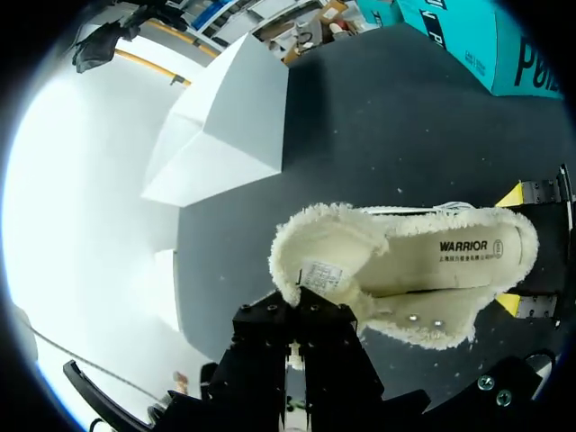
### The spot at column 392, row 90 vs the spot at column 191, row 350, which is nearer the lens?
spot at column 392, row 90

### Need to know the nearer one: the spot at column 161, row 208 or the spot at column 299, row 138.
spot at column 299, row 138

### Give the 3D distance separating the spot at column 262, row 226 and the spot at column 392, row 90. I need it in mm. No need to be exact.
292

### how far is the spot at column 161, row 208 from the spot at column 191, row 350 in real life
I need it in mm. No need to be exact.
1176

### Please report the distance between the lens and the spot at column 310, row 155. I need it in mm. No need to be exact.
265

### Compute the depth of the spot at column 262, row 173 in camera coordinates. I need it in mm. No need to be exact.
290

